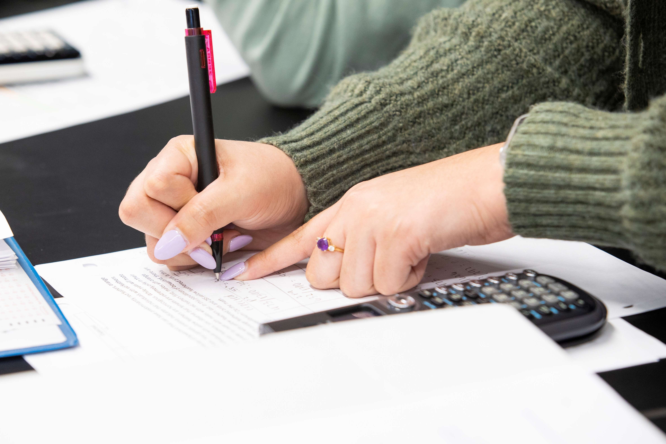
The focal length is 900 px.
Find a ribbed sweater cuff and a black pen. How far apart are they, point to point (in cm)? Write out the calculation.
Ribbed sweater cuff: at (569, 173), depth: about 41.9 cm
Black pen: at (203, 111), depth: about 46.7 cm
Gap in the image plane: about 18.1 cm
Depth gap = 46.7 - 41.9 = 4.8 cm
Straight-line distance = sqrt(gap in the image plane^2 + depth gap^2) = sqrt(18.1^2 + 4.8^2) = 18.7 cm
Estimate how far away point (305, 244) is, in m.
0.495
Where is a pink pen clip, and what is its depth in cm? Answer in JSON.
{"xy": [210, 61], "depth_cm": 46.8}
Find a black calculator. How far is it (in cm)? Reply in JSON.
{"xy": [505, 288], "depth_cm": 43.7}
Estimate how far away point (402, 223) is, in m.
0.451
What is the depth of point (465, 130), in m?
0.574
